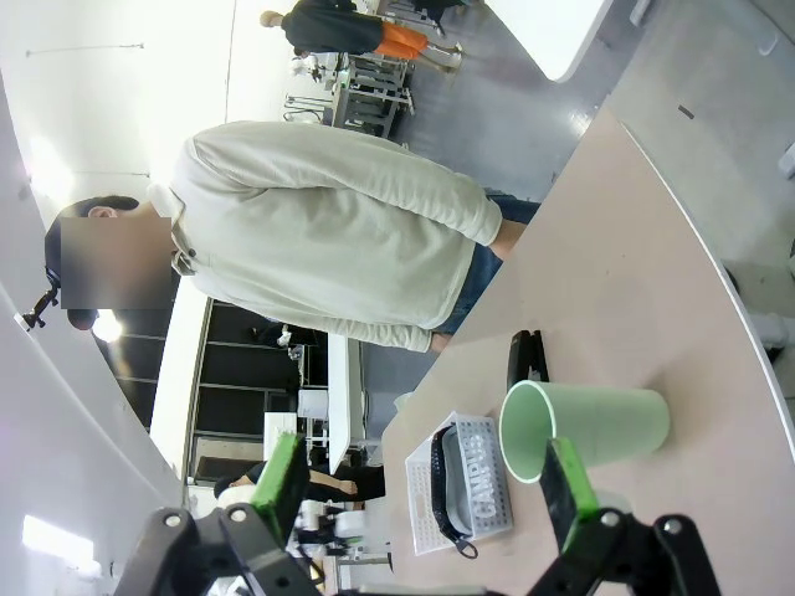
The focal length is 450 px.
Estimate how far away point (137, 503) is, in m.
3.383
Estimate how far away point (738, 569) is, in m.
0.259
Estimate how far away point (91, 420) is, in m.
2.571
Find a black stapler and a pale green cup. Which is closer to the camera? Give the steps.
Black stapler: at (528, 360), depth ≈ 59.0 cm
Pale green cup: at (584, 428), depth ≈ 33.1 cm
Depths: 33.1 < 59.0
Answer: pale green cup
